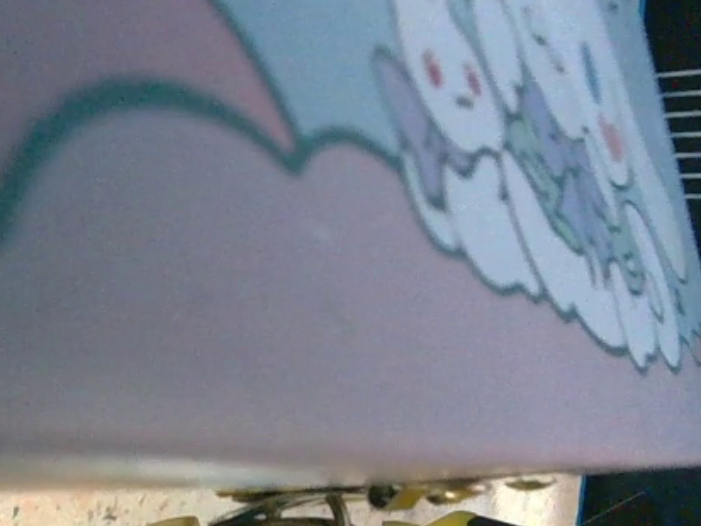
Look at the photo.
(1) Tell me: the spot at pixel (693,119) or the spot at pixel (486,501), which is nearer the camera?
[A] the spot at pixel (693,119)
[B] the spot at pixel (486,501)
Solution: [B] the spot at pixel (486,501)
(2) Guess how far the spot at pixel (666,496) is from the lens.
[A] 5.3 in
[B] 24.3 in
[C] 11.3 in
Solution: [B] 24.3 in
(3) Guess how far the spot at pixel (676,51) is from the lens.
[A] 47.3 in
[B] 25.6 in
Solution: [B] 25.6 in
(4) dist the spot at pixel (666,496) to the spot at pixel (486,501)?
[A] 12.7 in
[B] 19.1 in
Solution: [A] 12.7 in
